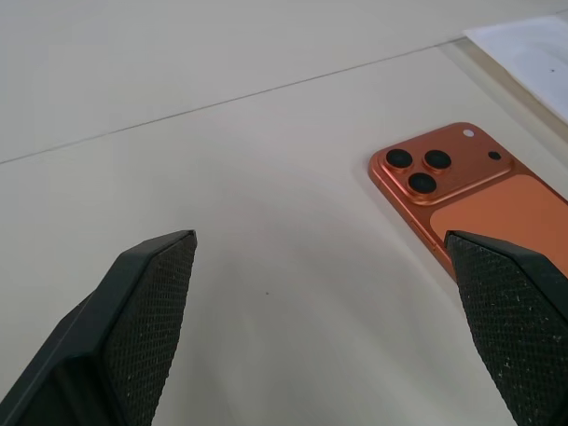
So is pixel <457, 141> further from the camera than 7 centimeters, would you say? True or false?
true
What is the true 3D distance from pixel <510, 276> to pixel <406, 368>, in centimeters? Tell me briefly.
Pixel <406, 368> lies at a distance from pixel <510, 276> of about 6.1 centimeters.
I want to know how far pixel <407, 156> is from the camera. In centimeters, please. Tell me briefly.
Pixel <407, 156> is at a depth of 17.5 centimeters.
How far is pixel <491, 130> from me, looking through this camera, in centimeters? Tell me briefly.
Measured from the camera, pixel <491, 130> is 19.8 centimeters away.
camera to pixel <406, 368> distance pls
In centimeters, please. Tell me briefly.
Seen from the camera, pixel <406, 368> lies at a depth of 11.9 centimeters.
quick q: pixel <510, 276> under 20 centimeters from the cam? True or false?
true
